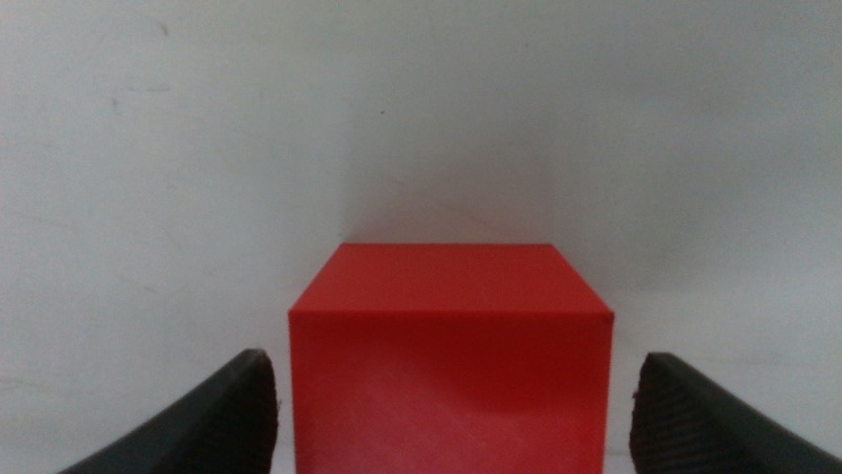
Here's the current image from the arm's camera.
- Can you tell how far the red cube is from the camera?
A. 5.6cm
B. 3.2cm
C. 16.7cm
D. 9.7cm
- D. 9.7cm
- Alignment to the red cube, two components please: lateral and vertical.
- left: 0.2cm, then up: 1.8cm
